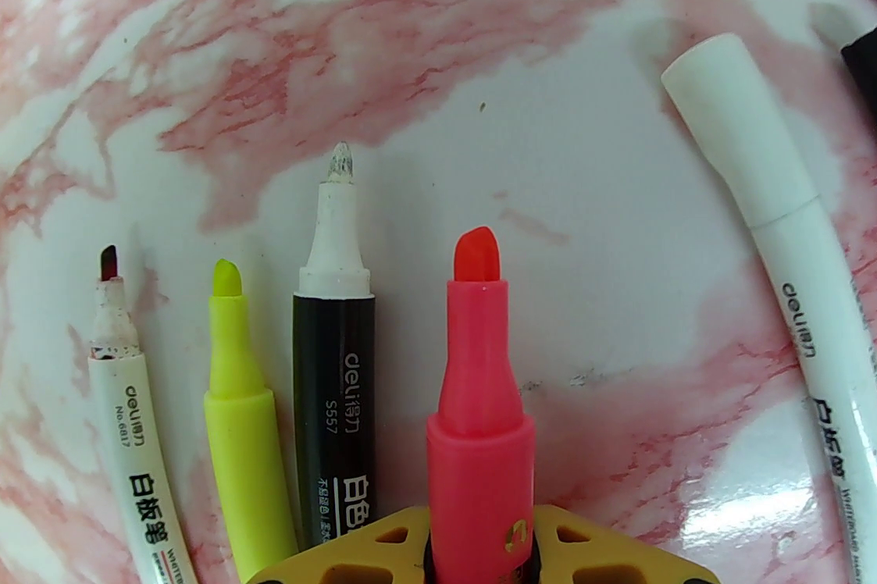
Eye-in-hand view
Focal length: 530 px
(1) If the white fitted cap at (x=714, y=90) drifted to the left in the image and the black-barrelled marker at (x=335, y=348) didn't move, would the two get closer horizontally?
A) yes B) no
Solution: A)
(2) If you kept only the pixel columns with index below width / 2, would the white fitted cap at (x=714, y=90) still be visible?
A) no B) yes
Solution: A)
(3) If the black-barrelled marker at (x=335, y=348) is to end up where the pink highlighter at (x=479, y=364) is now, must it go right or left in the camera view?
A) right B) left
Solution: A)
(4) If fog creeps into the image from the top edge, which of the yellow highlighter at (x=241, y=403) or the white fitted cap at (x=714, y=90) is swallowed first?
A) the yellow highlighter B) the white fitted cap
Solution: B)
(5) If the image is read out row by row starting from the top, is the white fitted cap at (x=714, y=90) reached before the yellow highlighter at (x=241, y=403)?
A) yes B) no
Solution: A)
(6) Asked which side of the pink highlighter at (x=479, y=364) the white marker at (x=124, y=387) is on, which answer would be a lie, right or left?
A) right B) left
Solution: A)
